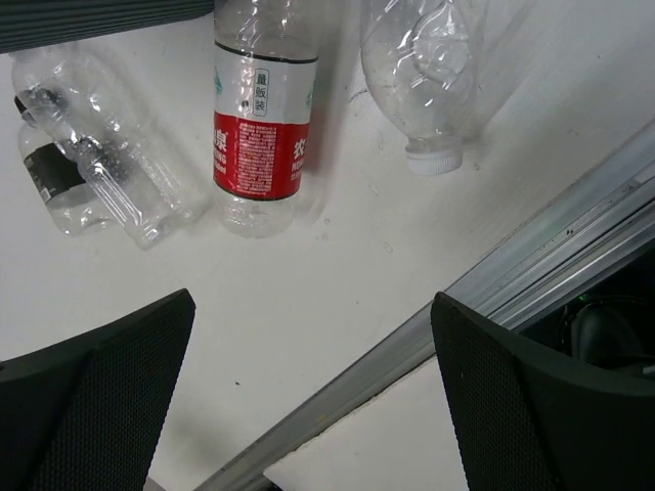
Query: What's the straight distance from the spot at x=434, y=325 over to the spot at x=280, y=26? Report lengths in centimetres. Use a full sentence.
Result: distance from the spot at x=434, y=325 to the spot at x=280, y=26 is roughly 18.3 cm
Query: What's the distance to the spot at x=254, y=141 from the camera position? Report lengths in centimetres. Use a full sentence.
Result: The camera is separated from the spot at x=254, y=141 by 24.5 cm.
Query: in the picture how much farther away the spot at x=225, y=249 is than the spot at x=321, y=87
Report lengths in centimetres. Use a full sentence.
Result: From the viewpoint, the spot at x=225, y=249 is farther than the spot at x=321, y=87 by approximately 11.7 cm.
